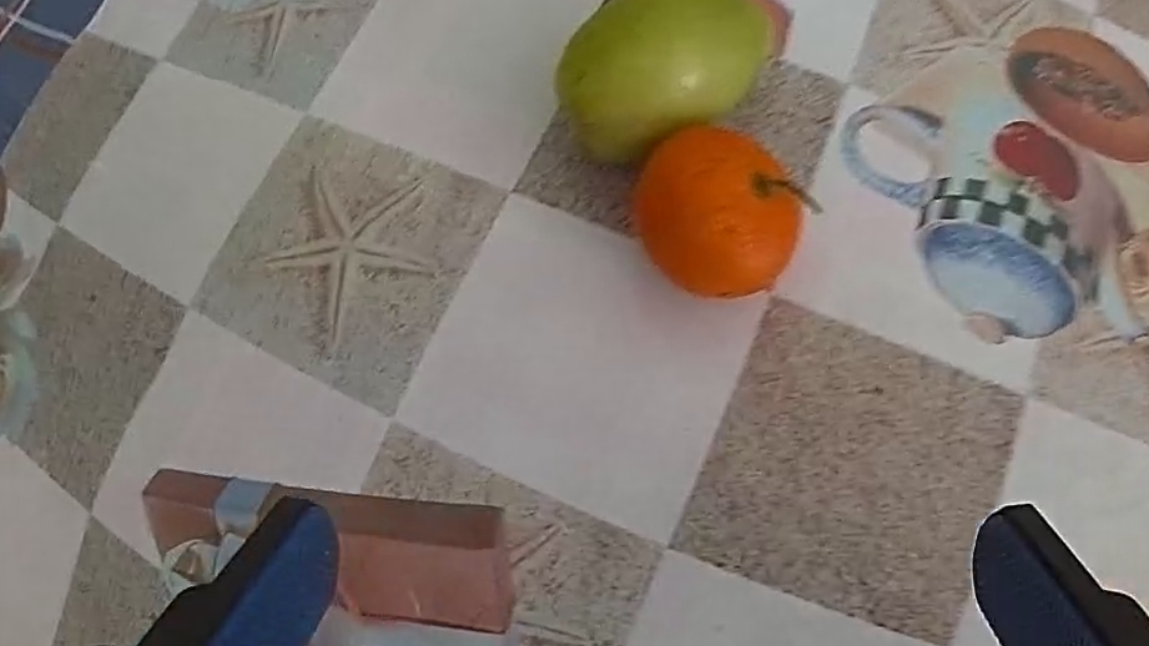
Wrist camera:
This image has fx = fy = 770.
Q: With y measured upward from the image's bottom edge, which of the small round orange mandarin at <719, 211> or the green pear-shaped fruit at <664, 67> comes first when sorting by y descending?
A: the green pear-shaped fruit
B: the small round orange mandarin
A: A: the green pear-shaped fruit
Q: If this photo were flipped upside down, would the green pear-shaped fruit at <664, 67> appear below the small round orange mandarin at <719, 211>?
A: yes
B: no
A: A: yes
